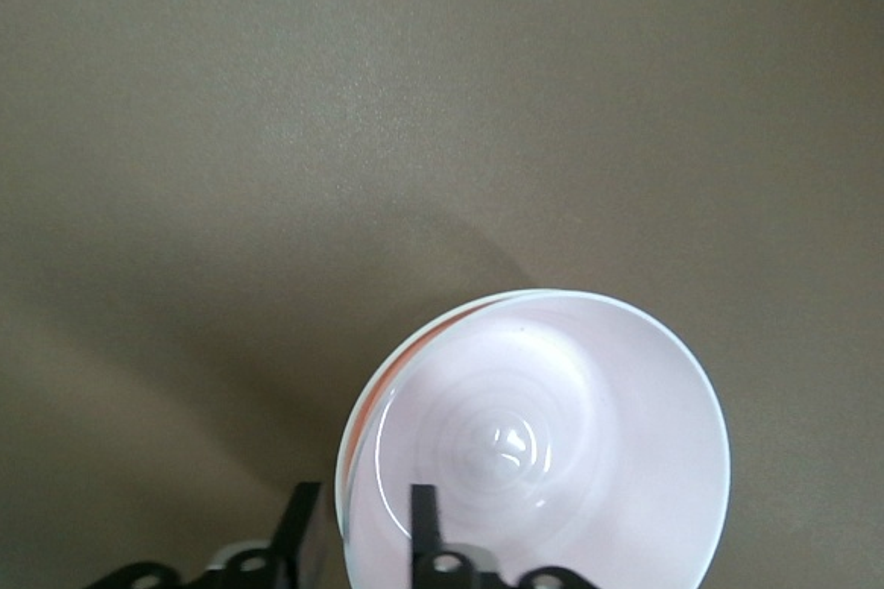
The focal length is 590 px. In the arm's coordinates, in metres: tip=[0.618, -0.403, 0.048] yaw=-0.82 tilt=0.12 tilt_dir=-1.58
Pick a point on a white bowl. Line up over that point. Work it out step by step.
White bowl: pixel (356, 450)
Spot straight below the gripper: (363, 478)
Offset right in the image ≈ -0.002 m
Offset up in the image ≈ 0.006 m
Image right, in the arm's axes = (cos(yaw), sin(yaw)) = (cos(-0.82), sin(-0.82)) = (0.682, -0.731)
Image up, in the arm's axes = (-sin(yaw), cos(yaw)) = (0.731, 0.682)
Move = offset right · image right + offset up · image up = -0.002 · (0.682, -0.731) + 0.006 · (0.731, 0.682) = (0.003, 0.006) m
Target = tip + move = (0.618, -0.403) + (0.003, 0.006) = (0.621, -0.397) m
Length of the move = √(0.003² + 0.006²) = 0.007 m
Lined up before the move (within 0.02 m)? 0.007 < 0.02, so yes
